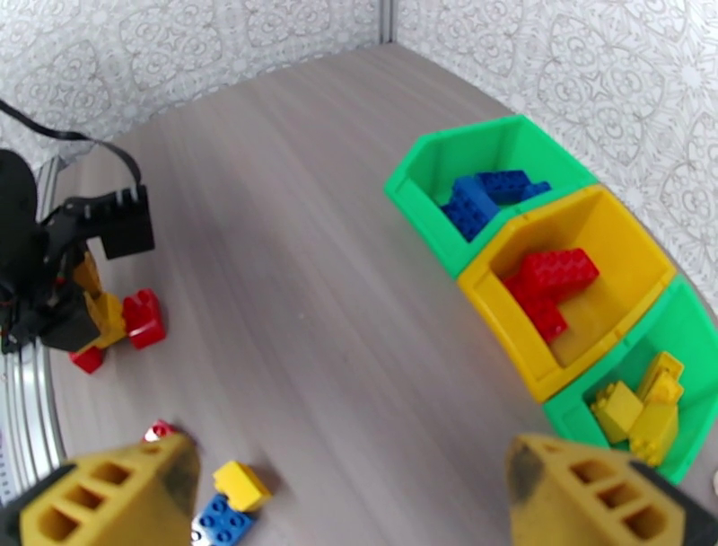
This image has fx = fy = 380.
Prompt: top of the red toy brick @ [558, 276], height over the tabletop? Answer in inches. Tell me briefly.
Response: Its top is 1.9 inches up.

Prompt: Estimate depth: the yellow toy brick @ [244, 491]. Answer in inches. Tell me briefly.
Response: 8.0 inches.

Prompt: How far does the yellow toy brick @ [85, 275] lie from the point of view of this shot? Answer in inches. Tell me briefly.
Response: 10.1 inches.

